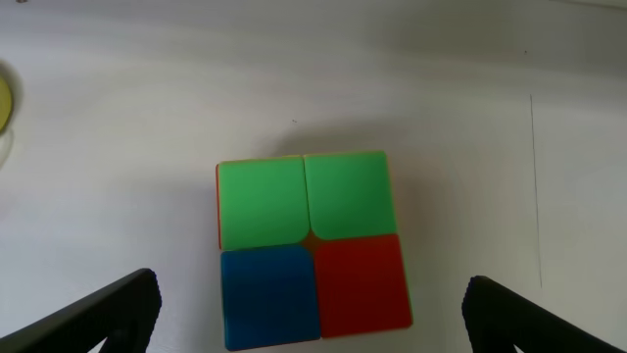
- Need to know the nearer one: the colour cube seen at (313, 244) or the surface at (534, 74).
- the colour cube seen at (313, 244)
- Need to know the nearer one: the shelf seen at (451, 79) or the surface at (513, 308).
- the surface at (513, 308)
- Need to know the nearer one: the surface at (97, 150) or the surface at (418, 46).
- the surface at (97, 150)
- Need to know the nearer one: the surface at (329, 199) or the surface at (616, 122).
- the surface at (329, 199)
